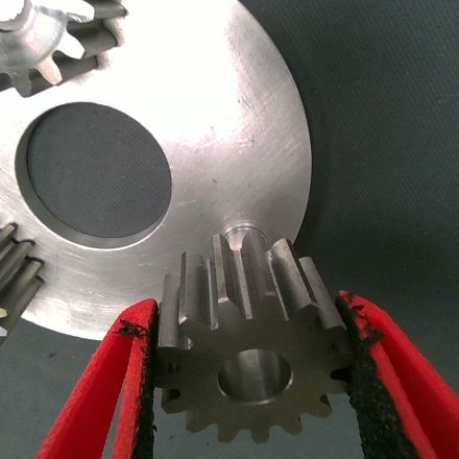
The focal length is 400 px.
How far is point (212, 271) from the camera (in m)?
0.09
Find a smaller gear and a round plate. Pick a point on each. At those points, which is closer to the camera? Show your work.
Smaller gear: at (254, 344), depth: about 7.9 cm
Round plate: at (195, 70), depth: about 11.2 cm
Depths: 7.9 < 11.2
Closer: smaller gear
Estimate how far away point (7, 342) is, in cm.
16.6
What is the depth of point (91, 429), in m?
0.06
